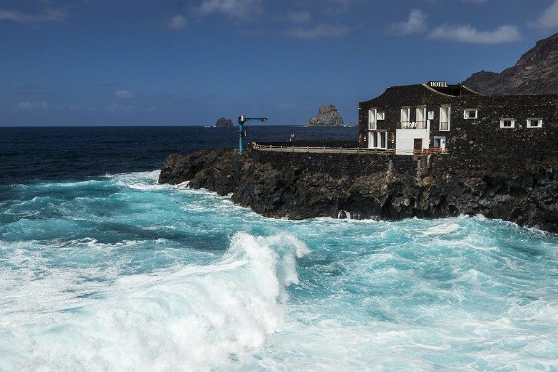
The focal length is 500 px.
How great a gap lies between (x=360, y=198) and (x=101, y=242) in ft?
56.3

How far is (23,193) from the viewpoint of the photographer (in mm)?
46821

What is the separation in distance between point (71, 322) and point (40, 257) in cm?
996

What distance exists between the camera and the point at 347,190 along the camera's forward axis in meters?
35.4

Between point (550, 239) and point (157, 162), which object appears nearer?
point (550, 239)

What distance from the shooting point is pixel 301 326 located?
16.3 meters

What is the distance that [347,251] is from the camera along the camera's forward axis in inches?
1020

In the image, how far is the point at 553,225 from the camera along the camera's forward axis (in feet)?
99.2

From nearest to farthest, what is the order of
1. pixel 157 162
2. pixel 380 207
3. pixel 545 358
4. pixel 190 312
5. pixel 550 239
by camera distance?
pixel 545 358
pixel 190 312
pixel 550 239
pixel 380 207
pixel 157 162

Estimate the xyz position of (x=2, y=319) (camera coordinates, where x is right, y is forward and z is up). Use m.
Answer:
(-8.25, 15.08, -3.98)

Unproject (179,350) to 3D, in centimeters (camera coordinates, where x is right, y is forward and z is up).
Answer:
(-281, 1417, -466)

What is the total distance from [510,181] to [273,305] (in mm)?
21350

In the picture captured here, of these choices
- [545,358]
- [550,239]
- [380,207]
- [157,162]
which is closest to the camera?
[545,358]

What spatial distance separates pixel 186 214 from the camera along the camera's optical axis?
36.4m

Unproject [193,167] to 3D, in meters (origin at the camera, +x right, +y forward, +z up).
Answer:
(-8.90, 52.49, 1.89)

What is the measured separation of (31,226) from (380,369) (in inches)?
975

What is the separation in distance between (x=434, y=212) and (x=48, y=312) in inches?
981

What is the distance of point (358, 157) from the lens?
3576cm

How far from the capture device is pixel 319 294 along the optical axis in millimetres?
19457

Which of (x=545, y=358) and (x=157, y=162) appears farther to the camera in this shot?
(x=157, y=162)

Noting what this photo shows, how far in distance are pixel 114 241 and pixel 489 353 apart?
2000cm

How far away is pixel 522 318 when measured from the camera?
16.5 meters

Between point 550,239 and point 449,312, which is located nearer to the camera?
point 449,312
